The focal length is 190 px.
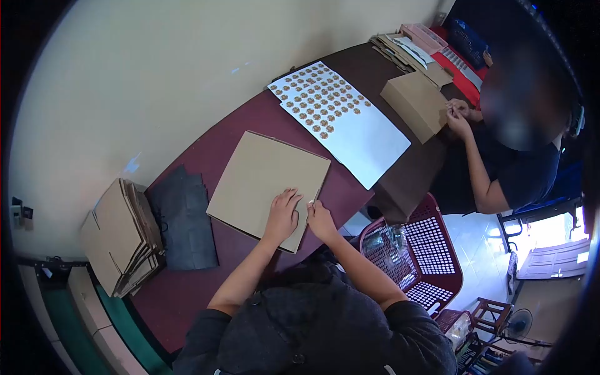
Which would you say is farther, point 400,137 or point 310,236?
point 400,137

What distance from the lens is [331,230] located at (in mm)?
484

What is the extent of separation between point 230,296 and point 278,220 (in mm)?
237

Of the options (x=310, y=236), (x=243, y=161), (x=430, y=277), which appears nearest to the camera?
(x=310, y=236)

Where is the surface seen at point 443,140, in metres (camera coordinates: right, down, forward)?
(0.633, -0.227, 0.672)

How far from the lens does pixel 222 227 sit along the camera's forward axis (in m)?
0.643

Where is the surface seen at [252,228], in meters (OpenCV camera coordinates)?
(-0.151, 0.111, 0.547)

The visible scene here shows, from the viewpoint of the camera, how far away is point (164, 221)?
58.3 centimetres

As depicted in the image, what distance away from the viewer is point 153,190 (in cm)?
65.1

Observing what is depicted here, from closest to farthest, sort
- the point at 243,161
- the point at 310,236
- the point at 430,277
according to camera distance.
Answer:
the point at 310,236, the point at 243,161, the point at 430,277

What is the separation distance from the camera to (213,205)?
549mm

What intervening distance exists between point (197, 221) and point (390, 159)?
752mm

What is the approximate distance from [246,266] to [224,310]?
0.135m

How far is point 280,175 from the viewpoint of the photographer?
0.788 m

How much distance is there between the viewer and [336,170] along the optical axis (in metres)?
0.714

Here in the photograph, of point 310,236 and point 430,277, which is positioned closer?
point 310,236

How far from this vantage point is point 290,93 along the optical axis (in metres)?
0.728

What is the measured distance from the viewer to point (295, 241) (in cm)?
54.1

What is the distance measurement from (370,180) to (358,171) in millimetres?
53

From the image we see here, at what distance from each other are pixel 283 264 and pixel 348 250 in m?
0.258

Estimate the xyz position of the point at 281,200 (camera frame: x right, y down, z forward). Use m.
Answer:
(-0.060, 0.028, 0.536)

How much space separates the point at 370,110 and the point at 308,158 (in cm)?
34.8
